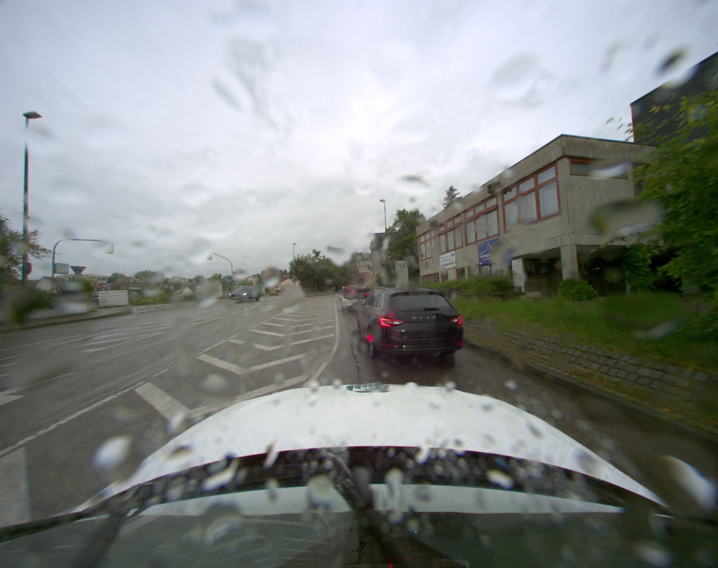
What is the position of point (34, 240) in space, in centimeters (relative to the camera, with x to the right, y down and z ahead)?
(-1811, -228, 1476)

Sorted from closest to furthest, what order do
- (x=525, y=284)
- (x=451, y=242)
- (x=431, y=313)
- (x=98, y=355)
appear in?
(x=431, y=313) < (x=98, y=355) < (x=525, y=284) < (x=451, y=242)

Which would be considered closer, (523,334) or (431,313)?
(431,313)

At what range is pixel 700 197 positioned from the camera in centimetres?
320

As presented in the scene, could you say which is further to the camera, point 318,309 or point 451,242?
point 451,242

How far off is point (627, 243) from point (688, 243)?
49cm

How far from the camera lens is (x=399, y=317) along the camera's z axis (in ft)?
15.3

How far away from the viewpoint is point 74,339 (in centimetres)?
877

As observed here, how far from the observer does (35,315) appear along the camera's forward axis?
1399 cm

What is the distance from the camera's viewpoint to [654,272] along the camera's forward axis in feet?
11.8

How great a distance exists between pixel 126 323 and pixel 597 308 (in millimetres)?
17459

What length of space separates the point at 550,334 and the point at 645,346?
1463 millimetres

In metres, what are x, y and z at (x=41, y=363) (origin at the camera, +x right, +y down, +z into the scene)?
(-7.00, 1.74, 5.84)

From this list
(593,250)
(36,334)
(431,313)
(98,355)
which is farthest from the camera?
(36,334)

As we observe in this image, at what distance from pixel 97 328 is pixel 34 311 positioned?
258 inches

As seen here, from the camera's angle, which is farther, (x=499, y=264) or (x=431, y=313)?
(x=499, y=264)

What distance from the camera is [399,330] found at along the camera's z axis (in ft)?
15.1

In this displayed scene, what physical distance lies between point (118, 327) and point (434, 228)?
21936 millimetres

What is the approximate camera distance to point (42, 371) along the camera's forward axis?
530 centimetres

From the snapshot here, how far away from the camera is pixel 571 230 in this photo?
11.9m

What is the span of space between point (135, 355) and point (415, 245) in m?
26.5

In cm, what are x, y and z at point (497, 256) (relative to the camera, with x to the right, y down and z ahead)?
(811, -155, 1632)

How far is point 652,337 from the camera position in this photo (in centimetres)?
372
